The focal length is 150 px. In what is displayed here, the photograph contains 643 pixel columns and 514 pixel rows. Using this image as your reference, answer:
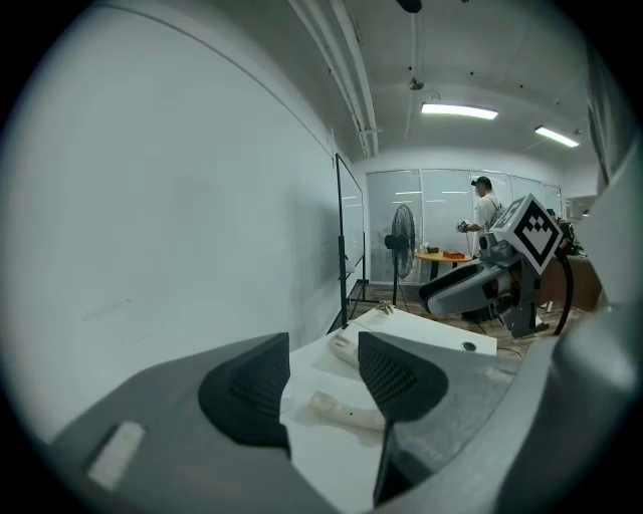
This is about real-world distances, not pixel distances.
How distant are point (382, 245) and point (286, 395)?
303.0 centimetres

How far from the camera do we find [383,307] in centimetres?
66.3

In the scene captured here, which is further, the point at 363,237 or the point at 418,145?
the point at 418,145

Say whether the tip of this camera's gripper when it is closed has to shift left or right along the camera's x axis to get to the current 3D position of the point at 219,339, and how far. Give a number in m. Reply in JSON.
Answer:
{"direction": "left", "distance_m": 0.414}

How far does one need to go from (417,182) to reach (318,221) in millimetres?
2447

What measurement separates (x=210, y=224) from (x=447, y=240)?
3489 millimetres

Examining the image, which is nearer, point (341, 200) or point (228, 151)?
point (228, 151)

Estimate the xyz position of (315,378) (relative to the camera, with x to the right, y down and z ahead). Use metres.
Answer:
(-0.019, 0.363, 0.384)

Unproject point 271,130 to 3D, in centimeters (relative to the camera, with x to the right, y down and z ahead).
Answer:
(-30.3, -77.3, 72.3)

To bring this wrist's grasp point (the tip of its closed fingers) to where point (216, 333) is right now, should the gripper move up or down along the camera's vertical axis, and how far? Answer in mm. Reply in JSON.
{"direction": "down", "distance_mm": 240}

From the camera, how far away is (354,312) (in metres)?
2.056

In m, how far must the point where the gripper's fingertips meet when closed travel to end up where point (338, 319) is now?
1.890

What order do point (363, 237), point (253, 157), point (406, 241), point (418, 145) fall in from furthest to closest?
point (418, 145) > point (363, 237) > point (406, 241) > point (253, 157)

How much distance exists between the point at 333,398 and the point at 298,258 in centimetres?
86.2

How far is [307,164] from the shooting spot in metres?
1.159

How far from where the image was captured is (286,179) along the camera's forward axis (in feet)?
2.969

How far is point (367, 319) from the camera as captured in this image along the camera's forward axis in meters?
0.678

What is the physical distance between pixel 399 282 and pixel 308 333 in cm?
244.0

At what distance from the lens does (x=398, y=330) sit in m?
0.576

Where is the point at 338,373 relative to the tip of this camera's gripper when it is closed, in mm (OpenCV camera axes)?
(41, 303, 289)

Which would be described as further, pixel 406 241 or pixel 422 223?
pixel 422 223

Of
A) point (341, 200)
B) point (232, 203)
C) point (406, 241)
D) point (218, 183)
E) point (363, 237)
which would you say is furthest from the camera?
point (363, 237)

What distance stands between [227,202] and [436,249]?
2910 mm

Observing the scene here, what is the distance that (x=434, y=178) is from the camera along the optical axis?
2.329 m

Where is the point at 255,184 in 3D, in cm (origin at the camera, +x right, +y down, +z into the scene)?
(-32.8, -36.7, 66.9)

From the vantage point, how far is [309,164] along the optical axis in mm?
1188

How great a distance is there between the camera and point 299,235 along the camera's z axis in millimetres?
1067
